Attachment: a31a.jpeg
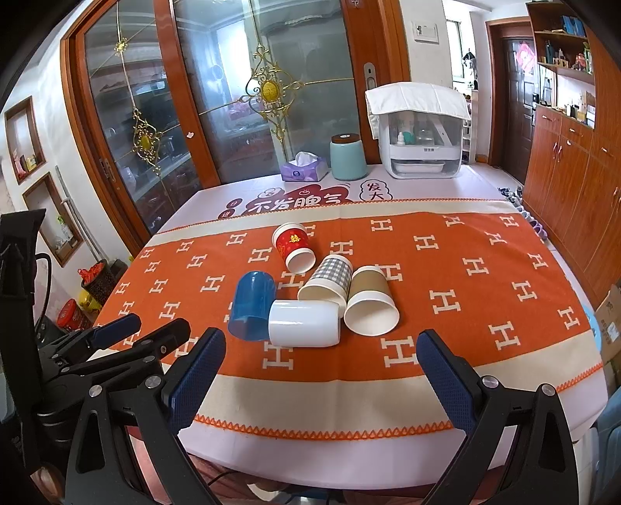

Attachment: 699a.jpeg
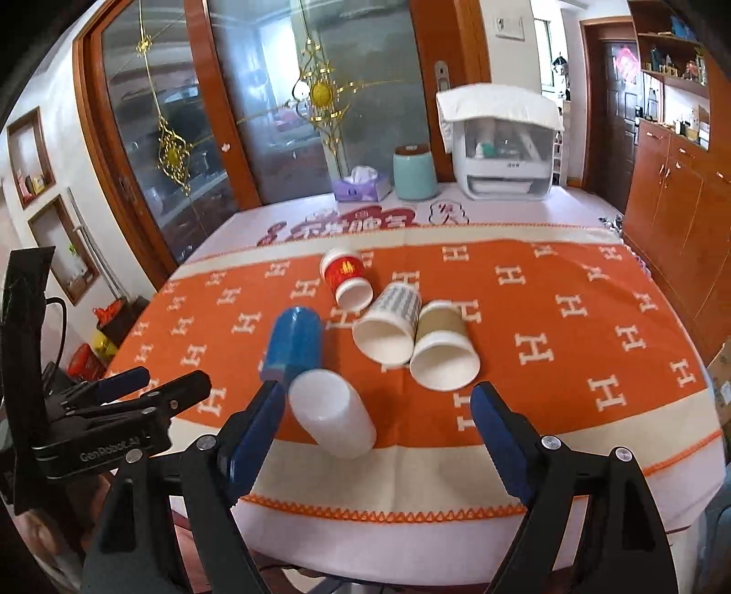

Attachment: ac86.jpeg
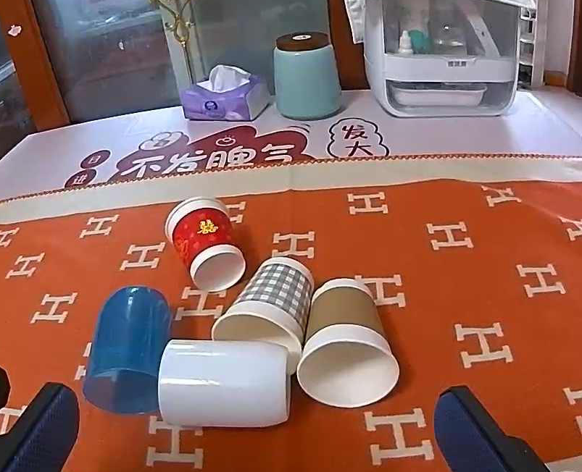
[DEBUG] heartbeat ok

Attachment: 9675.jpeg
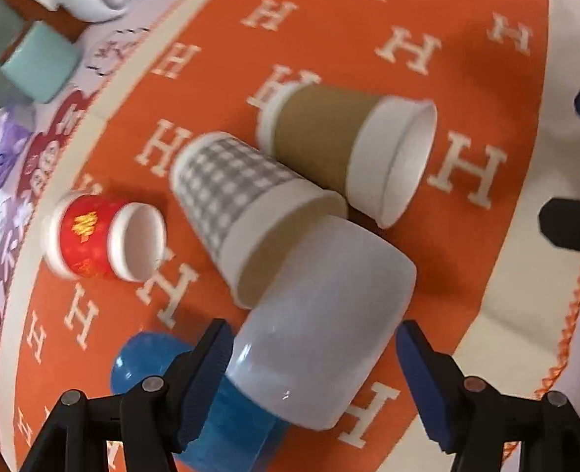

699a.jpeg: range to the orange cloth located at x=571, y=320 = 34.2 cm.
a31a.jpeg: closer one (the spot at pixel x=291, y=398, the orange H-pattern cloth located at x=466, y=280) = The spot at pixel x=291, y=398.
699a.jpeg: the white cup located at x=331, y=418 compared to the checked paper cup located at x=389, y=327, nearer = The white cup.
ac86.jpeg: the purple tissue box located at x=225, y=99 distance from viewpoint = 77.4 cm.
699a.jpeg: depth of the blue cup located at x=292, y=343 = 32.1 cm.
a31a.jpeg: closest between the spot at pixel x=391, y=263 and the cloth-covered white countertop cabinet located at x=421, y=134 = The spot at pixel x=391, y=263.
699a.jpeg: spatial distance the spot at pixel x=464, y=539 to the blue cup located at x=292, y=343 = 28.5 cm.
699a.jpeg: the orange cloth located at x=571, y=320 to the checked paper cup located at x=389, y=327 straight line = 27.3 cm.
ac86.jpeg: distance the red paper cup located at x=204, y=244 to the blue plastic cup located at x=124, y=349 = 13.7 cm.
